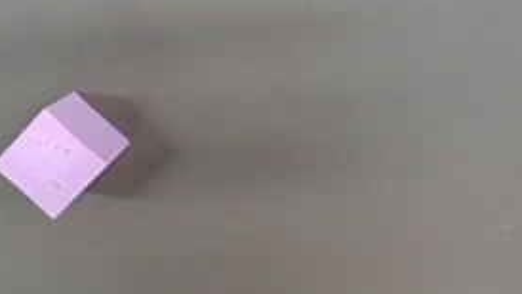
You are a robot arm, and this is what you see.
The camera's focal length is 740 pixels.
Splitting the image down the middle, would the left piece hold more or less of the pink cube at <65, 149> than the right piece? more
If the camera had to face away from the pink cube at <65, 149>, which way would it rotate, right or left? right
